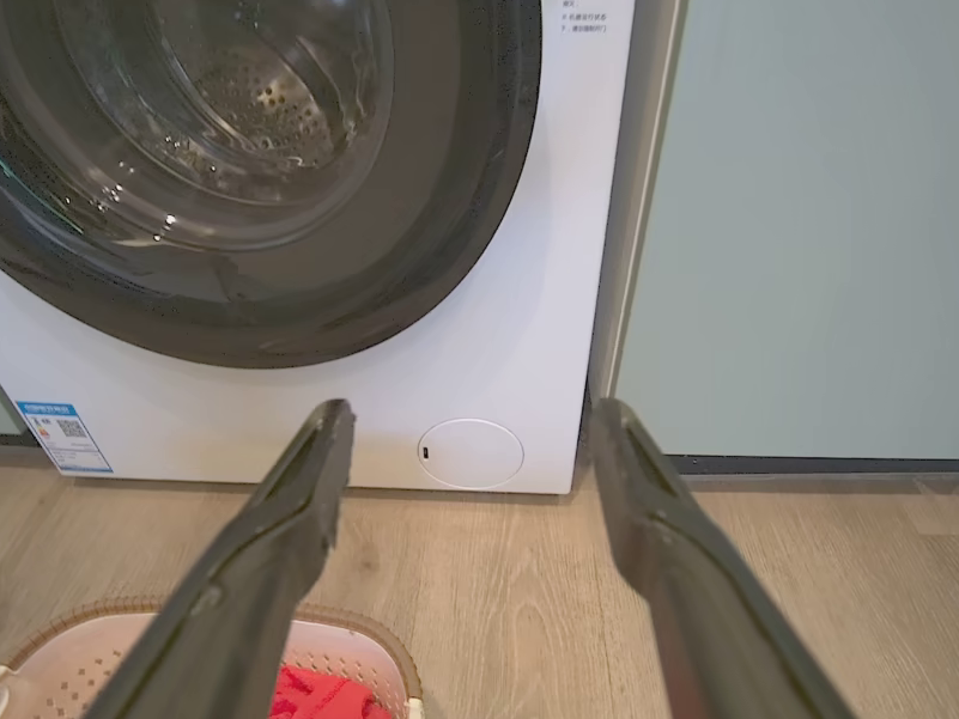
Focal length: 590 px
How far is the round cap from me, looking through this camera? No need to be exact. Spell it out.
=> sixty-three centimetres
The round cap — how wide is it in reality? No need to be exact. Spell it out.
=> eleven centimetres
